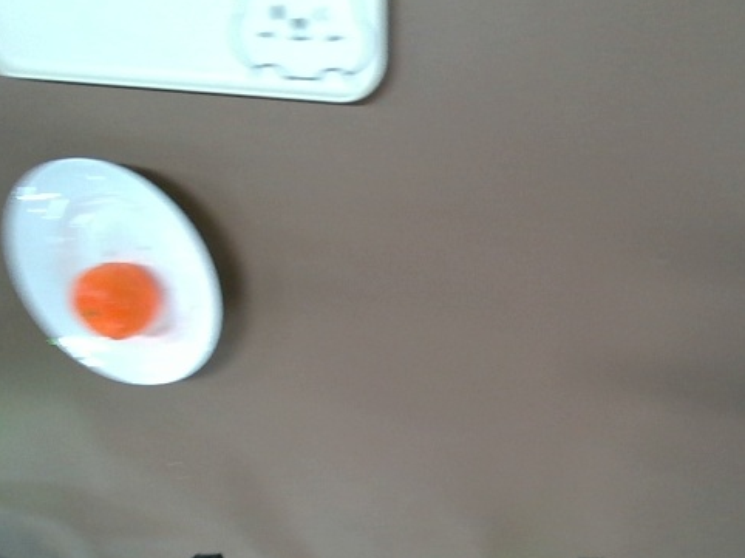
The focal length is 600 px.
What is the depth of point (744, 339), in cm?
47.6
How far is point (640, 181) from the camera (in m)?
0.446
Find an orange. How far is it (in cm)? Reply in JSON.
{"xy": [118, 297], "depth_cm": 54.6}
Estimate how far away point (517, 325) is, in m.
0.519
